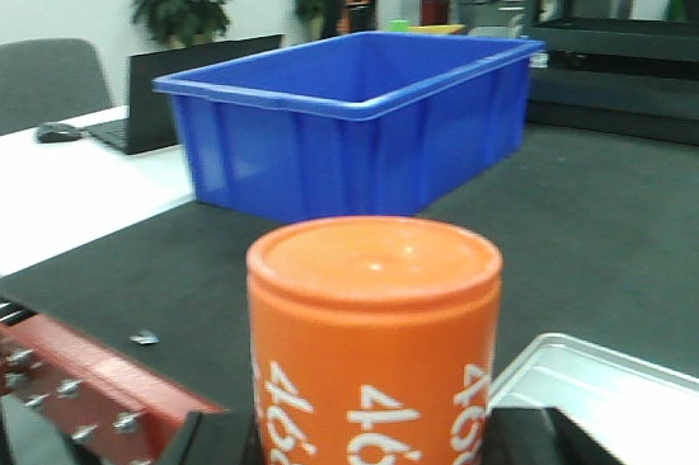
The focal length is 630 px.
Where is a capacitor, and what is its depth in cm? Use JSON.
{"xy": [375, 365], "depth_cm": 9.1}
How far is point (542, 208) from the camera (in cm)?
83.2
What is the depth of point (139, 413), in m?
0.51
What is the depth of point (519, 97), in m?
0.98
